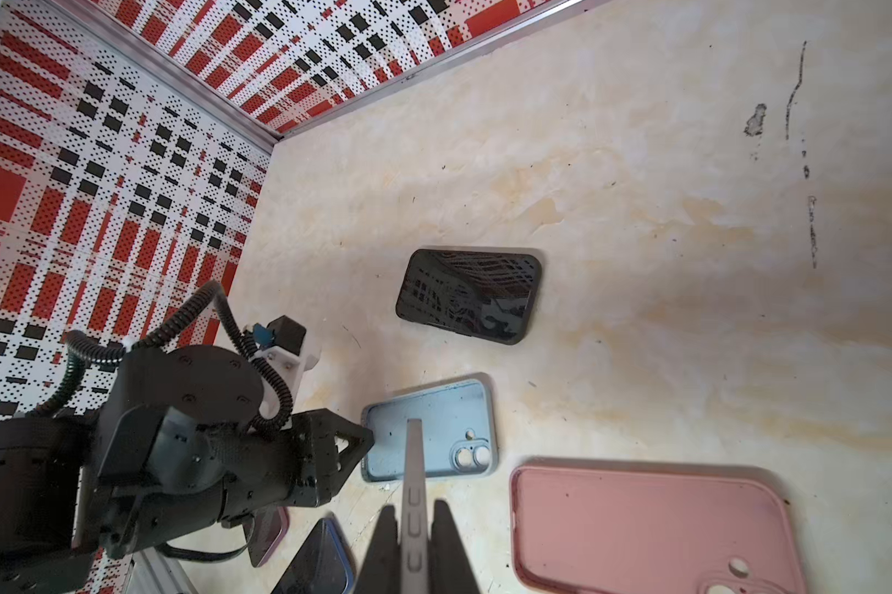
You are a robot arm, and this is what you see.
From this photo, how wide is the black phone at (469, 293)?
=> The breadth of the black phone at (469, 293) is about 0.073 m.
Along the viewing direction, how far away is the black phone at (469, 293)?
=> Along the camera's viewing axis, the black phone at (469, 293) is 0.342 m out.
Estimate how far from the lens the pink case at (627, 542) is.
=> In this image, the depth of the pink case at (627, 542) is roughly 0.228 m.
